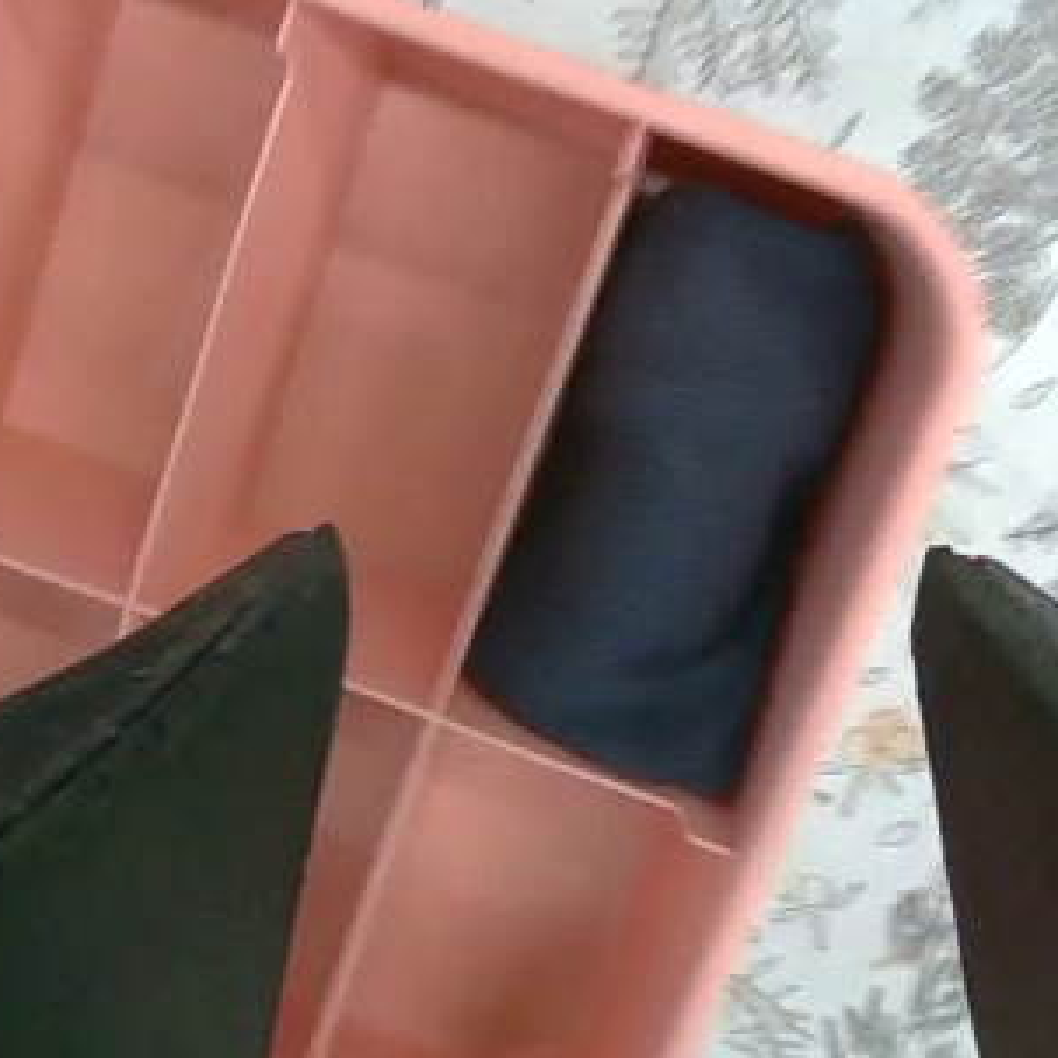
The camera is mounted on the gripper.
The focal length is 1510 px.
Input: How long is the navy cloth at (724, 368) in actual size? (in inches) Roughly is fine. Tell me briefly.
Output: Around 4 inches, longest side.
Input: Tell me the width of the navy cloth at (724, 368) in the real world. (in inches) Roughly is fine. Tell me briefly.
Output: 2 inches wide.
